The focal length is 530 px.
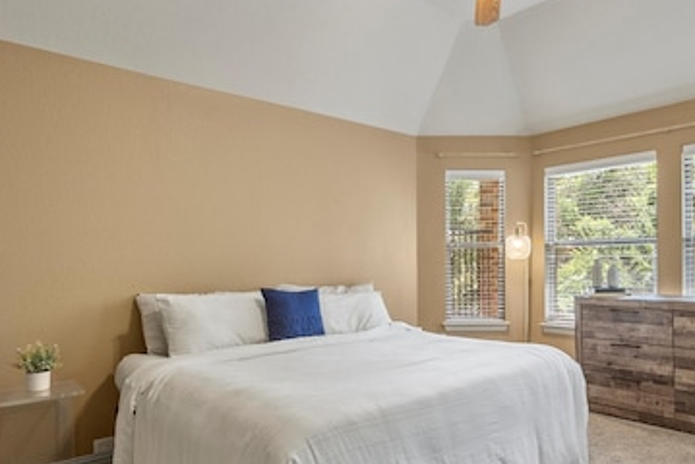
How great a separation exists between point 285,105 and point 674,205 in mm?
3159

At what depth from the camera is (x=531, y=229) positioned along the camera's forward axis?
4950mm

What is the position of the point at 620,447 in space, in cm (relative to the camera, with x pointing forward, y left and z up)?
(307, -173, -137)

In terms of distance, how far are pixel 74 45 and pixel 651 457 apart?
4198mm

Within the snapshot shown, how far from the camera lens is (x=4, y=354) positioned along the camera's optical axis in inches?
128

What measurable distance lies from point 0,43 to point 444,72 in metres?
3.03

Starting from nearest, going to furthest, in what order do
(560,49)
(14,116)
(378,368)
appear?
1. (378,368)
2. (14,116)
3. (560,49)

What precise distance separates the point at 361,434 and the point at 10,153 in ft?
8.54

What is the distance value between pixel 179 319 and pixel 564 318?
3.32 meters

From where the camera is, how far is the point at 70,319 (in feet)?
11.3

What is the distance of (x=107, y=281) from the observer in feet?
11.7

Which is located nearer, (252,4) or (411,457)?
(411,457)

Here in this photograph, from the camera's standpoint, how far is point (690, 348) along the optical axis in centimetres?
323

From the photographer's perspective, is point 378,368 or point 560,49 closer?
point 378,368

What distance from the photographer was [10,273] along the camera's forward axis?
10.8 feet

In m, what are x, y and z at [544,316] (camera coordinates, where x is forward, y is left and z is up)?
(4.81, -1.90, -0.80)

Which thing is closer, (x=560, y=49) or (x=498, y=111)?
(x=560, y=49)

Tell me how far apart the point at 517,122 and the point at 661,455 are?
10.3 ft

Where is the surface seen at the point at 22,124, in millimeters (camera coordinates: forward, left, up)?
(3368, 1759, 583)

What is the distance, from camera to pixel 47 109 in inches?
136

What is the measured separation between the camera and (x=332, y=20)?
12.7 ft

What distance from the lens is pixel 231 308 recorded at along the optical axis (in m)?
3.53

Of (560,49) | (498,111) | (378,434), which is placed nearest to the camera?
(378,434)
